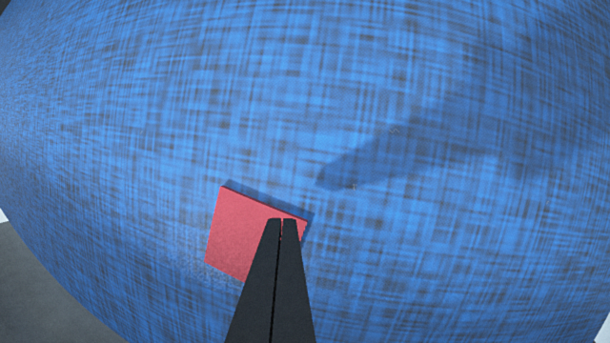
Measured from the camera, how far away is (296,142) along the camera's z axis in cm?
15.0

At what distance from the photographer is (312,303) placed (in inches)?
6.24

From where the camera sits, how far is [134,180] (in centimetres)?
18.1

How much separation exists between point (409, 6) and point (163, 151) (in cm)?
19.6

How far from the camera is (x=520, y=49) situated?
0.11 meters

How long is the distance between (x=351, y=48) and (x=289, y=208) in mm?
103

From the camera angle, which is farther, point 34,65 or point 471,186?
point 34,65

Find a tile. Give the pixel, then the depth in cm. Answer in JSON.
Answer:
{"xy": [240, 231], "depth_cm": 15.9}

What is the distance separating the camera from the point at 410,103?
0.13 meters

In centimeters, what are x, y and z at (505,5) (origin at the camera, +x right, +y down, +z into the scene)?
(13.7, -11.3, 11.0)

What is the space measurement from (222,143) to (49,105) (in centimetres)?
30.4

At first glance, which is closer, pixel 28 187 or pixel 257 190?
pixel 257 190

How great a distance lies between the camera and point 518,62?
11.4cm

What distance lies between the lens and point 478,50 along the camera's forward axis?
120 mm

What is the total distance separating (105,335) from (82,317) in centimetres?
11.3

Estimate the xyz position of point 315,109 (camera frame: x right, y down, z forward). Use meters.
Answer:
(0.006, -0.036, 0.145)

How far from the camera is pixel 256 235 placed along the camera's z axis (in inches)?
6.16

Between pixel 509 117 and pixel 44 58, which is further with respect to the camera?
pixel 44 58
